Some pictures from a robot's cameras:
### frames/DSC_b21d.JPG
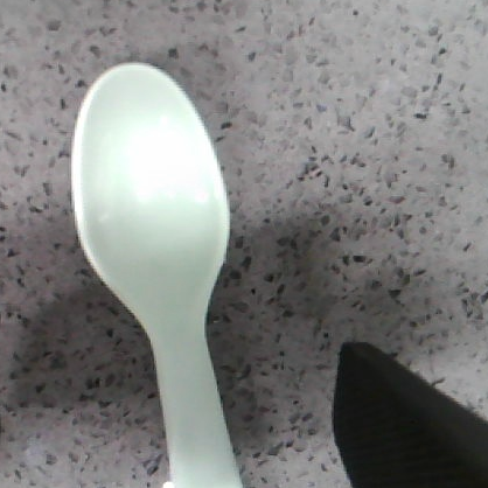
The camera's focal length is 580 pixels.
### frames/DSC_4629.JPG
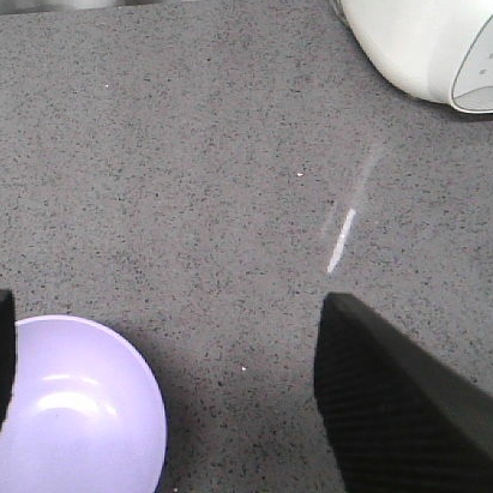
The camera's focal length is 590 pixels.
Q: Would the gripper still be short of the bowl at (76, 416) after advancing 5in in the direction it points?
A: yes
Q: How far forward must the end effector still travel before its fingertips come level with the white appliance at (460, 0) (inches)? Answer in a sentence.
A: For the fingertips to be even with the white appliance at (460, 0), the arm must advance 14.1in.
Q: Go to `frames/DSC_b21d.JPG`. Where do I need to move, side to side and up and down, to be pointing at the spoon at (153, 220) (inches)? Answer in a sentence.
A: For the TCP to aim directly at the spoon at (153, 220), the required in-plane correction is 0.1in left and 1.2in up.
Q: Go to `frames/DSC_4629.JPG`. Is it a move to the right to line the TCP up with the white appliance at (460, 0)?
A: yes
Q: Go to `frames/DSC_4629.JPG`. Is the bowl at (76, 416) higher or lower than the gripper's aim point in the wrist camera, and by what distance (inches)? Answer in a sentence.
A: The vertical component of the bowl at (76, 416)'s offset from the gripper axis, in the wrist image, is 7.7in down.
